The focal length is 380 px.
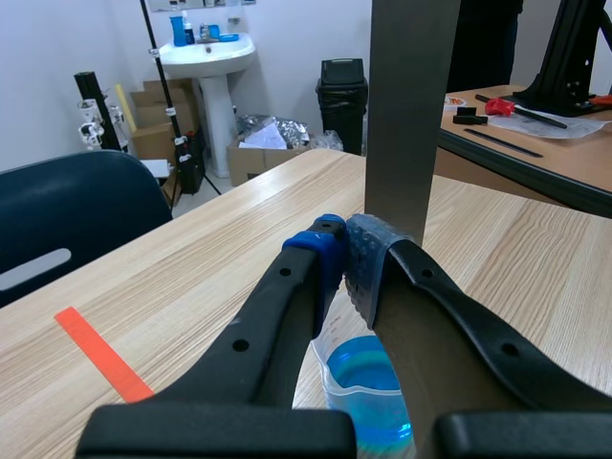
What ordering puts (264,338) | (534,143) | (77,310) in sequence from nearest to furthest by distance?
1. (264,338)
2. (77,310)
3. (534,143)

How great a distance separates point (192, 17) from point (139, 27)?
34.5cm

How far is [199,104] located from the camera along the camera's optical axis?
248.2 cm

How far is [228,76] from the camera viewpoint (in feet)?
8.02

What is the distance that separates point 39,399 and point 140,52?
2588 millimetres

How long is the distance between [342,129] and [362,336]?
7.156 ft

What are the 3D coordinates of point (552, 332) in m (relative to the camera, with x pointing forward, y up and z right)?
(0.351, -0.091, 0.229)

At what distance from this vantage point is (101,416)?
4.3 cm

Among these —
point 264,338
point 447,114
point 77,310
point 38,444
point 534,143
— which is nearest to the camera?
point 264,338

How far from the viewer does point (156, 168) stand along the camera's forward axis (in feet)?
6.56

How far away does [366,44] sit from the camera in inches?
87.81

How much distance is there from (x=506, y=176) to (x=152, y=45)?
1.65m

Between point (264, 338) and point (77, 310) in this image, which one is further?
point (77, 310)

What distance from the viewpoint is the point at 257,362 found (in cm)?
6.2

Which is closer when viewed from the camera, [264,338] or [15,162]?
[264,338]

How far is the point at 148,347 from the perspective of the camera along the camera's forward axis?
36.2 centimetres

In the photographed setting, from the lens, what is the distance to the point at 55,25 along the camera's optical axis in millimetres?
1810

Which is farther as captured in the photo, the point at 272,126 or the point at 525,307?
the point at 272,126

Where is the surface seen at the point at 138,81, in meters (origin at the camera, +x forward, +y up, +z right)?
(2.454, 1.016, -1.125)

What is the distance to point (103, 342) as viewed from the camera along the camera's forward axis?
1.212 feet

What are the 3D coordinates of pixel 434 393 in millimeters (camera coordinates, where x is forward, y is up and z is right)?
(79, -34, 27)

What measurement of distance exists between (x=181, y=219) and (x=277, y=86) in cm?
210.8

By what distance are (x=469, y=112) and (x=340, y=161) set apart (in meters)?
0.34
